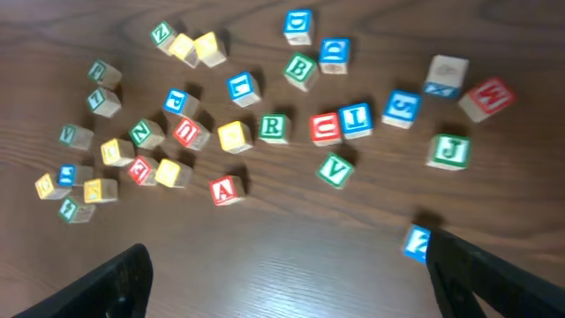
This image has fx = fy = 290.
**Please give the three-axis offset from the jaws to the blue-faced cube at column 334, row 54.
A. left 6.1 cm, down 4.3 cm, forward 27.7 cm
B. right 6.1 cm, down 4.3 cm, forward 27.7 cm
C. right 6.1 cm, up 4.3 cm, forward 27.7 cm
D. left 6.1 cm, up 4.3 cm, forward 27.7 cm**
C

**Is the yellow block at column 169, row 169 beyond where the jaws end up after a 20 cm advance along their pointing direction?
A. No
B. Yes**
B

**How far from the tips of my gripper is the blue block at column 417, row 243?
A. 14.4 cm
B. 23.2 cm
C. 37.6 cm**
B

